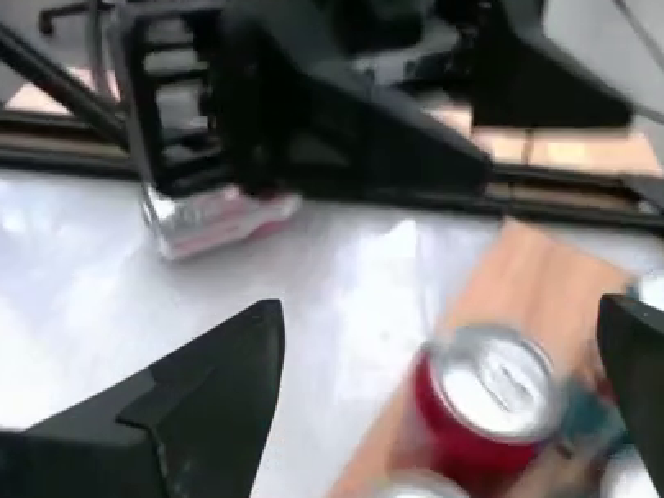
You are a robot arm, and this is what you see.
What depth does the camera see pixel <369, 364> at?

0.395 m

Distance of pixel <59, 33> from the lens?

2.321 m

Who's closer to the camera, pixel <650, 371> or pixel <309, 290>?

Pixel <650, 371>

So which is further, pixel <141, 231> or pixel <200, 182>?

Pixel <141, 231>

Compute the depth of pixel <304, 328> in camera coordinates.

0.415 m

Measure pixel <369, 364> to pixel <304, 328>, straight line.

0.059 m

